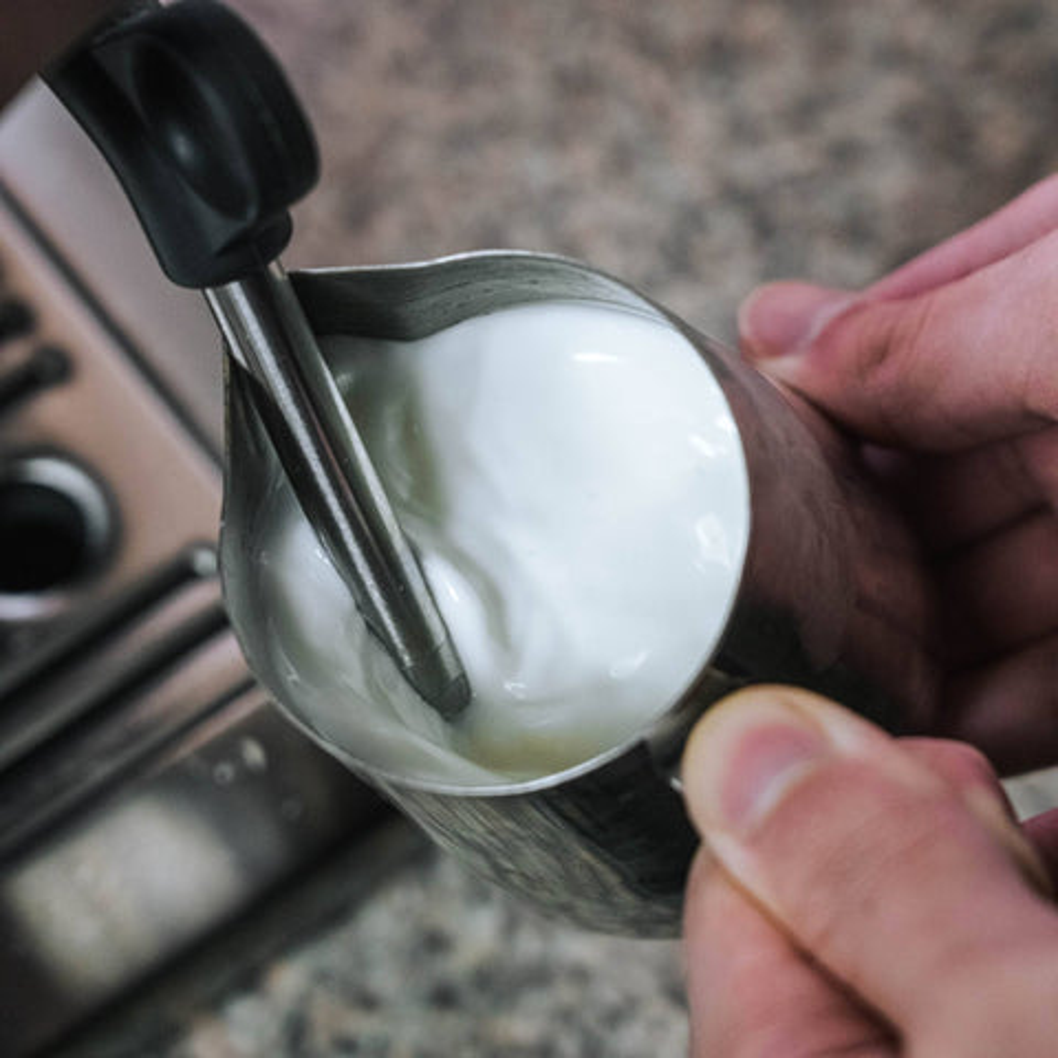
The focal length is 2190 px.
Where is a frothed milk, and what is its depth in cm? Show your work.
Pixel: (521, 541)
Edges: (353, 761), (679, 333)
Size in pixels = √((679 − 353)² + (761 − 333)²) = 538 px
Real size ≈ 7.6 cm
Depth = focal length × real size / size in pixels = 2190 × 7.6 / 538 = 30.9 cm
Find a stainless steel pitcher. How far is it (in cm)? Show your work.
Pixel: (770, 622)
Edges: (373, 272), (691, 854)
Size in pixels = √((691 − 373)² + (854 − 272)²) = 663 px
Real size ≈ 8.8 cm
Depth = focal length × real size / size in pixels = 2190 × 8.8 / 663 = 29.1 cm
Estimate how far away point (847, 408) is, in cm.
37.8
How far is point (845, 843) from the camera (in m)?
0.266
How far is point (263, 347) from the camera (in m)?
0.267
